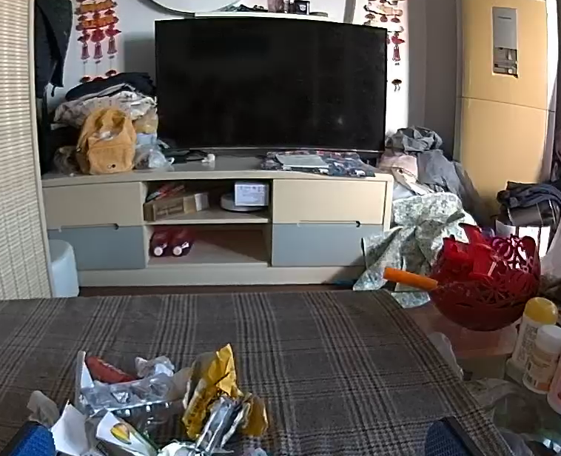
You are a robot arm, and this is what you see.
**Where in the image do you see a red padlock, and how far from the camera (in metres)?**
The camera can't see the red padlock from here.

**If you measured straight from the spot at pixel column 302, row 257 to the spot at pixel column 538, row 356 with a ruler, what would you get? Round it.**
Roughly 1.3m.

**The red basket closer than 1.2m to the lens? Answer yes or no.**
Yes.

